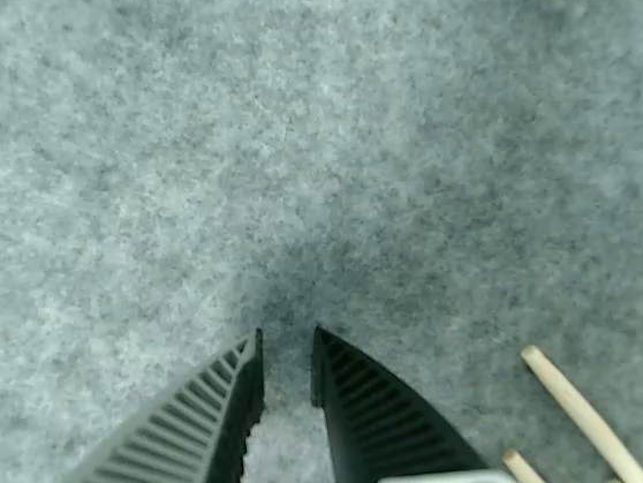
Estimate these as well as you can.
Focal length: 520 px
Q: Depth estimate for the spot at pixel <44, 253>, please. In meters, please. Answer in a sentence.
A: The z-distance from the camera to the spot at pixel <44, 253> is 0.109 meters.
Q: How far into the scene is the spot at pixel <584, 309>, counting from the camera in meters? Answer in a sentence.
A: The z-distance from the camera to the spot at pixel <584, 309> is 0.124 meters.
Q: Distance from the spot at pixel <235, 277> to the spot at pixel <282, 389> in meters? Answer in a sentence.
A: Measured in 3D, the distance from the spot at pixel <282, 389> to the spot at pixel <235, 277> is 0.028 meters.
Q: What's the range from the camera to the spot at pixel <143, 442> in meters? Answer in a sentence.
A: Relative to the camera, the spot at pixel <143, 442> sits at a depth of 0.085 meters.
